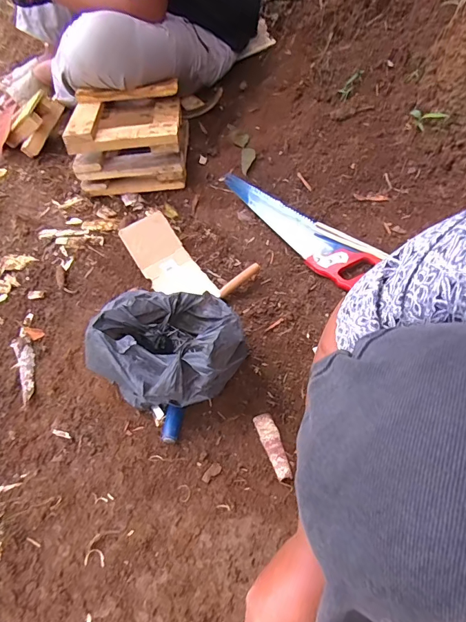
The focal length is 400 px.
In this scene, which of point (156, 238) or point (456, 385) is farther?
point (156, 238)

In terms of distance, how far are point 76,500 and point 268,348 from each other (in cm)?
39.1

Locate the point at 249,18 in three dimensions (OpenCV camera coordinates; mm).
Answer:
(51, -891, 1232)

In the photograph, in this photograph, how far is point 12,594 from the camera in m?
0.59

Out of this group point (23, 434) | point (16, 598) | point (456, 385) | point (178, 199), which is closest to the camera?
point (456, 385)

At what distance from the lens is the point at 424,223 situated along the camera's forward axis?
0.79 metres

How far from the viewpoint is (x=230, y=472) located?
59.4 cm

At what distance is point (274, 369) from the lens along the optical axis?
26.98 inches

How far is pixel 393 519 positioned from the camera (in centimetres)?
14.0

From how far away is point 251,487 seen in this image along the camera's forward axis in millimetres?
583

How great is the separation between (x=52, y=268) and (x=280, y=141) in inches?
23.89

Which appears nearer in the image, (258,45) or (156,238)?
(156,238)

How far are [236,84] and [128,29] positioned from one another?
1.186 feet

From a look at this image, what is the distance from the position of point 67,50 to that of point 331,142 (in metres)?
0.66

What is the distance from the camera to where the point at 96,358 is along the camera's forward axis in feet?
2.01

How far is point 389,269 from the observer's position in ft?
0.90

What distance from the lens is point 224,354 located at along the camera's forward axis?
52.2 centimetres

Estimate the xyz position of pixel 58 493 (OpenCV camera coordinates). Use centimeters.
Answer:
(-27.7, 29.0, 64.3)

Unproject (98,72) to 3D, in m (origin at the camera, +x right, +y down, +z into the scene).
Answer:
(-0.309, -0.551, 0.933)

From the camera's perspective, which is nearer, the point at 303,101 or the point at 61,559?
the point at 61,559

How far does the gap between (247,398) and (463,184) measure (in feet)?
1.89

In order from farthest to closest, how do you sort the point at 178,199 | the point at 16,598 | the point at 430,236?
1. the point at 178,199
2. the point at 16,598
3. the point at 430,236

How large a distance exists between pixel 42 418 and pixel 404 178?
840mm
